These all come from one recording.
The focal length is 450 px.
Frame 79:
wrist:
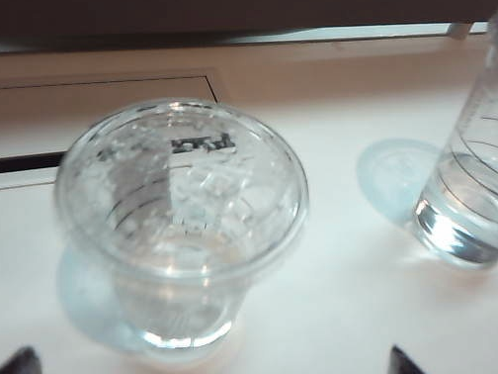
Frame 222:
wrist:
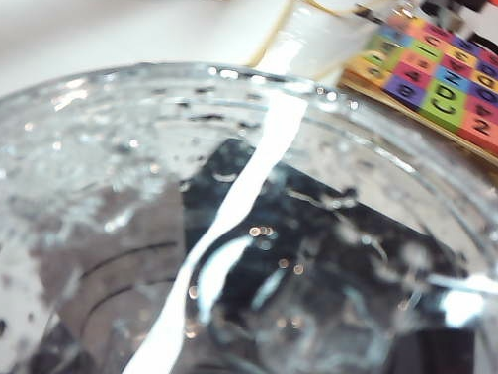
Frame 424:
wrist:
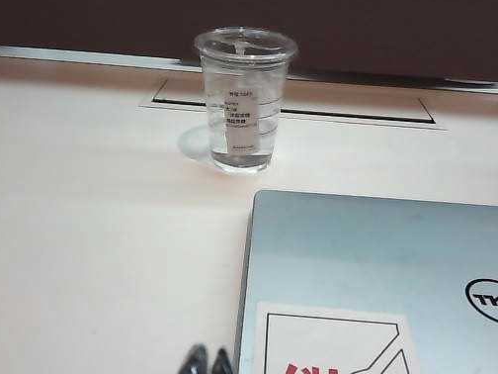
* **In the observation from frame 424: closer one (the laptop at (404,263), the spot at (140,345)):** The spot at (140,345).
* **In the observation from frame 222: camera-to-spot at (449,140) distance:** 21 in.
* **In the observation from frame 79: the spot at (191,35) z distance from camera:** 17 in.
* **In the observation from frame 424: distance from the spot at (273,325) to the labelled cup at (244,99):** 8 in.
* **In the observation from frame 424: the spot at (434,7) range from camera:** 24 in.
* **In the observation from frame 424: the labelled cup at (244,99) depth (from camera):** 16 in.
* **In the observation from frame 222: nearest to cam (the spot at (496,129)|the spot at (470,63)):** The spot at (496,129).
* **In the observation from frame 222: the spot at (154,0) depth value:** 25 in.
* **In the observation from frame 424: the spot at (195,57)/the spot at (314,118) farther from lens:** The spot at (195,57).
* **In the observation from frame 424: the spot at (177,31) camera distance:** 27 in.
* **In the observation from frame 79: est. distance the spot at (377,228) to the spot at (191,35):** 10 in.
